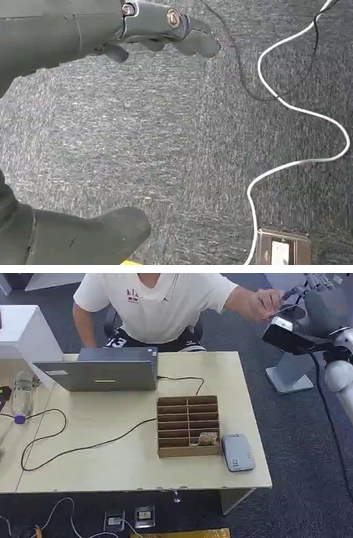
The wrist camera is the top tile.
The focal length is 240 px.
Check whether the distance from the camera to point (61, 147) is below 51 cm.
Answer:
No
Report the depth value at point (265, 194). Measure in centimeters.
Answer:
It's roughly 57.1 cm from the lens.
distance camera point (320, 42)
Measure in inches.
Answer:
Looks like 25.2 in.
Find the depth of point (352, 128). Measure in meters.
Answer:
0.571 m or so.
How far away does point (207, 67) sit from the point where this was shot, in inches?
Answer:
Maybe 27.3 in.
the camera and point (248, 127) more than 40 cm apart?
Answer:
Yes
